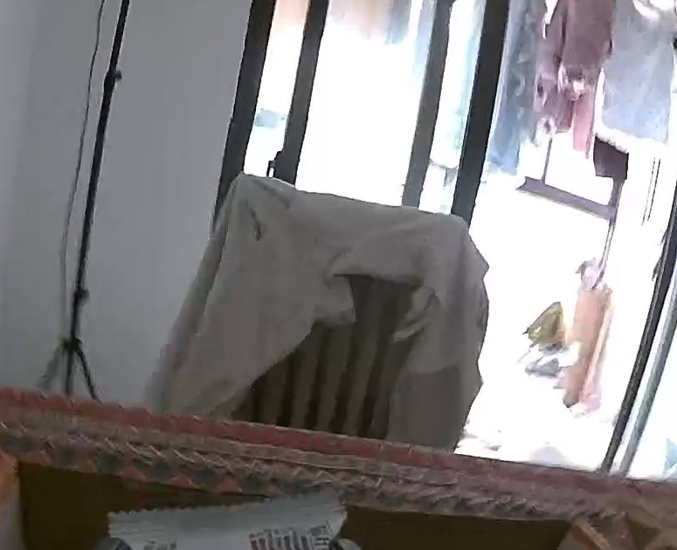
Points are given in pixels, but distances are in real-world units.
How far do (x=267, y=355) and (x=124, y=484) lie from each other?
0.822m

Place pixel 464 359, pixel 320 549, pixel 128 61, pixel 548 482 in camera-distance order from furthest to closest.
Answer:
pixel 128 61 → pixel 464 359 → pixel 548 482 → pixel 320 549

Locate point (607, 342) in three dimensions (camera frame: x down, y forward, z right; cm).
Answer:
(35.1, 378.0, 166.3)

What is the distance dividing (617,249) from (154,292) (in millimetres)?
3094

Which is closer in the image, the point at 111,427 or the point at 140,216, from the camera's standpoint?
the point at 111,427

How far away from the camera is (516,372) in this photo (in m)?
3.821

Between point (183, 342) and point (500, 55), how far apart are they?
58.63 inches

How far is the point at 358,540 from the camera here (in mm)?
331

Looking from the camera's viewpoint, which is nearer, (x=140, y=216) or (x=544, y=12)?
(x=140, y=216)

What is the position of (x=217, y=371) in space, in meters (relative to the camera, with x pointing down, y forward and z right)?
(0.165, 1.105, -0.207)

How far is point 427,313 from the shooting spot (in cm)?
114.6

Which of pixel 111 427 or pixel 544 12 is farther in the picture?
pixel 544 12

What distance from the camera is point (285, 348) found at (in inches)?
44.34

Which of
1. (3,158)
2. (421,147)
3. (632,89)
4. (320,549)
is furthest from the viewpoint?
(632,89)

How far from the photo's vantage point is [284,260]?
1.131 meters

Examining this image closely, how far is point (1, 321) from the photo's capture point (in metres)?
1.675

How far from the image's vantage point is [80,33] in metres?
1.647

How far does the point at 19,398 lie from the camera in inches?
20.39

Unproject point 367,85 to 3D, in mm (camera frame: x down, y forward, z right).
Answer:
(-610, 2052, 105)

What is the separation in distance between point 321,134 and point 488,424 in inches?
77.42

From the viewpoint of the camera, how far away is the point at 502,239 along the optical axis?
12.232ft

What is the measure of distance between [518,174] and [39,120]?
1.802 meters

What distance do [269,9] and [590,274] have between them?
9.288 ft
